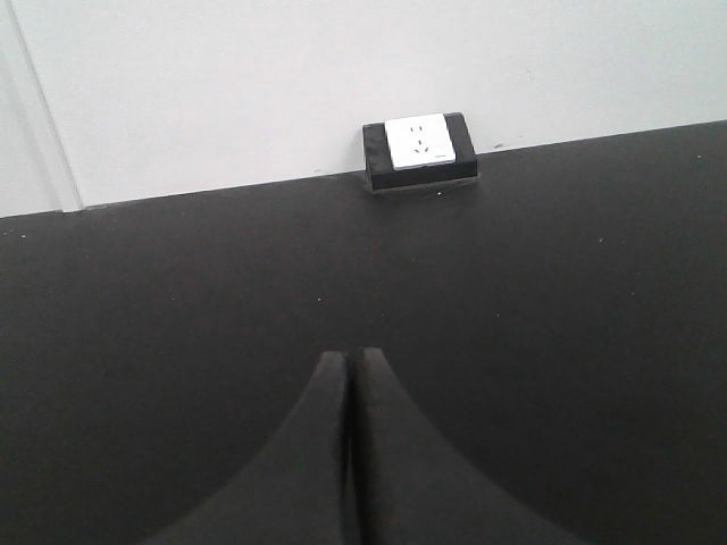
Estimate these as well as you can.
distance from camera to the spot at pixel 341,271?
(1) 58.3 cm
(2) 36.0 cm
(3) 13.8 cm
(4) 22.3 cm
(1) 58.3 cm

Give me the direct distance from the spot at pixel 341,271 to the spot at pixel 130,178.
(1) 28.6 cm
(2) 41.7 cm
(2) 41.7 cm

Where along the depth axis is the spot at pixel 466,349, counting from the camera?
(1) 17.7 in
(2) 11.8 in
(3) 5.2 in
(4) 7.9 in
(1) 17.7 in

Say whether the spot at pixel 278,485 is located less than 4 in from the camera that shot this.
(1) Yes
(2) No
(1) Yes

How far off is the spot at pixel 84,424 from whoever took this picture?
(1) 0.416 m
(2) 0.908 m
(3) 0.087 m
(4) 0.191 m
(1) 0.416 m

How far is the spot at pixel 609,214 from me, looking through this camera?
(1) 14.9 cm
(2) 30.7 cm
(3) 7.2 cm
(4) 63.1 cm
(4) 63.1 cm

